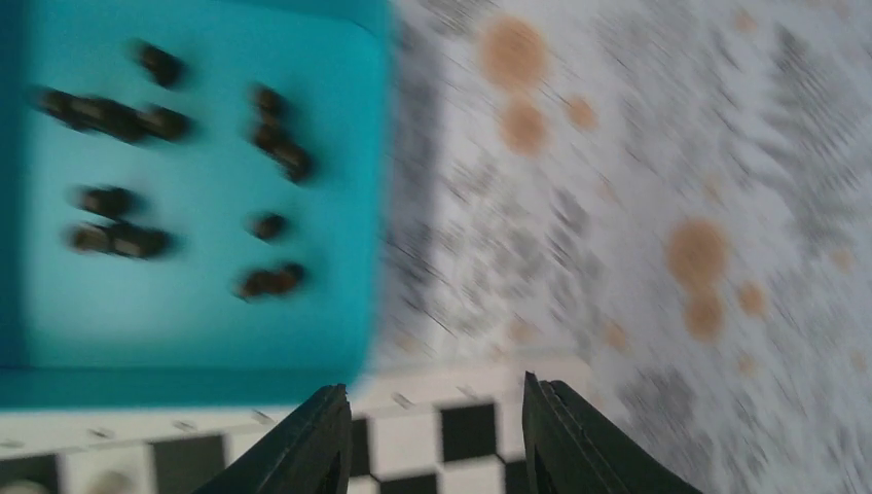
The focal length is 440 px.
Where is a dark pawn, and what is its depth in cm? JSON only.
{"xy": [161, 64], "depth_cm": 19.5}
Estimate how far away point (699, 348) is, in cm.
28.8
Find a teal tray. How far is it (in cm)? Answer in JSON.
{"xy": [132, 333], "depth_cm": 21.3}
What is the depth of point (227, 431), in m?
0.226
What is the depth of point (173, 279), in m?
0.216
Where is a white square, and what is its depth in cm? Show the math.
Position in the image: (404, 436)
Opposite edges: (370, 447), (438, 440)
Apparent span = √((438 − 370)² + (447 − 440)²) = 68 px
True span ≈ 3.8 cm
Depth = focal length × true span / apparent span = 440 × 3.8 / 68 = 24.6 cm
